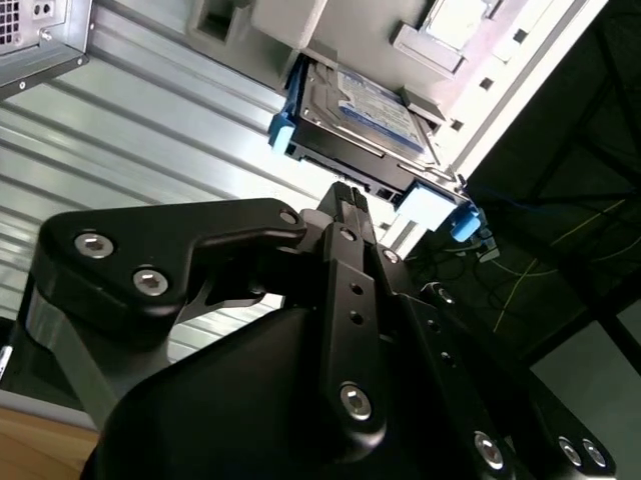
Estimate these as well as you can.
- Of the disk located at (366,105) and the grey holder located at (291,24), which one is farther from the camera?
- the disk
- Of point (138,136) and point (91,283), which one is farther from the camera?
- point (138,136)
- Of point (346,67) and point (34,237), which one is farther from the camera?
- point (34,237)
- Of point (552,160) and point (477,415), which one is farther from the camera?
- point (552,160)
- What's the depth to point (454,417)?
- 7 cm
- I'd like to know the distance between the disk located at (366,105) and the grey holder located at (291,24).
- 9 cm
